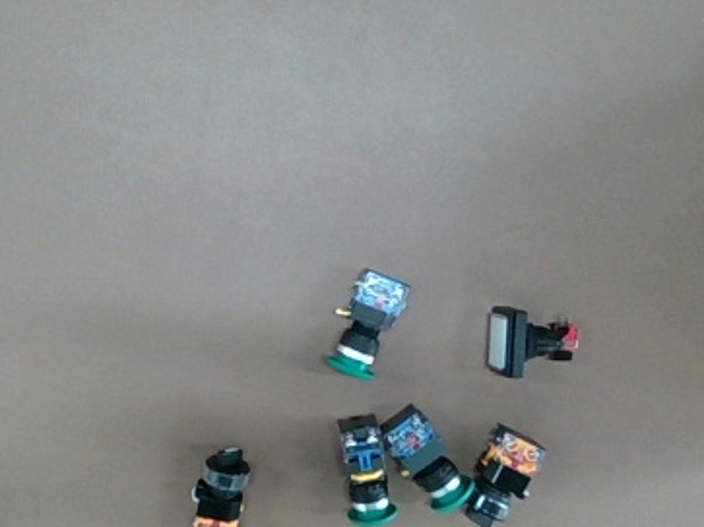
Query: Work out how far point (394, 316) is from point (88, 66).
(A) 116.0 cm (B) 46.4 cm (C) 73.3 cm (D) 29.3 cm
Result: D
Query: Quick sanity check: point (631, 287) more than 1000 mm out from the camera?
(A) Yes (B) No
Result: B
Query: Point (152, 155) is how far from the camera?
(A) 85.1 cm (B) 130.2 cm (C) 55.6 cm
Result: C
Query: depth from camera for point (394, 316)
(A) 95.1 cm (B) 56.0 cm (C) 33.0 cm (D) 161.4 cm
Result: B
